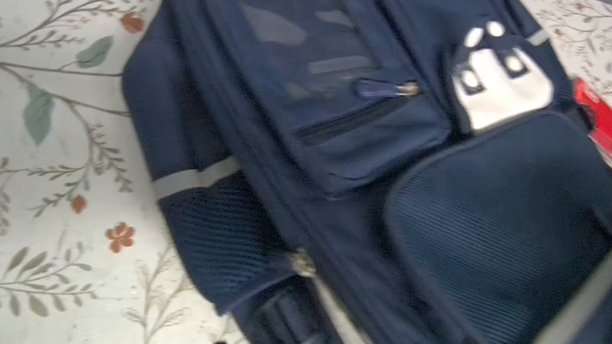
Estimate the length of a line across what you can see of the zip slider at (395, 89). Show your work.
Real size ~ 4.9 cm
Opposite edges: (354, 87), (420, 91)
Size in pixels = sqrt((420 - 354)**2 + (91 - 87)**2) = 66 px
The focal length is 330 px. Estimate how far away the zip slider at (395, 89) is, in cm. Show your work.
Distance from the camera = focal length * real size / size in pixels = 330 * 4.9 / 66 = 24.5 cm
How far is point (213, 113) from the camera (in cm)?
19.4
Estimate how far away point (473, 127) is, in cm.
24.0
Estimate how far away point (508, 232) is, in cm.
19.6
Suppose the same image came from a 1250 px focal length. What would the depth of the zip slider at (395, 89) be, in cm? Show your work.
Distance from the camera = focal length * real size / size in pixels = 1250 * 4.9 / 66 = 92.8 cm
